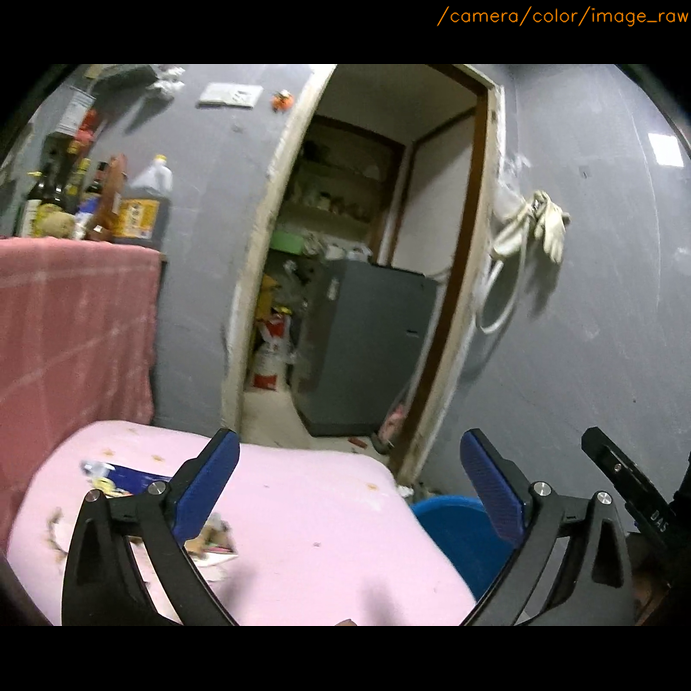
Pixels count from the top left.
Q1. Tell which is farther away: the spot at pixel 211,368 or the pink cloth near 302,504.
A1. spot at pixel 211,368

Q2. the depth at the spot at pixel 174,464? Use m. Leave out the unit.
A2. 0.248

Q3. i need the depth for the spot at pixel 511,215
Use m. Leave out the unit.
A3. 0.663

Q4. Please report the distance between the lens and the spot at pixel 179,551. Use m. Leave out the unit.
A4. 0.041

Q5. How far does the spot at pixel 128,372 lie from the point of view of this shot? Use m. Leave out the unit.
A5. 0.404

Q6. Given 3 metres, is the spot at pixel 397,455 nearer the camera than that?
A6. Yes

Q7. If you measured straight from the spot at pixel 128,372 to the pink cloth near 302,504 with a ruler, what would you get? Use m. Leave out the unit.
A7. 0.439

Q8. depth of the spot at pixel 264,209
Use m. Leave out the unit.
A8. 0.583

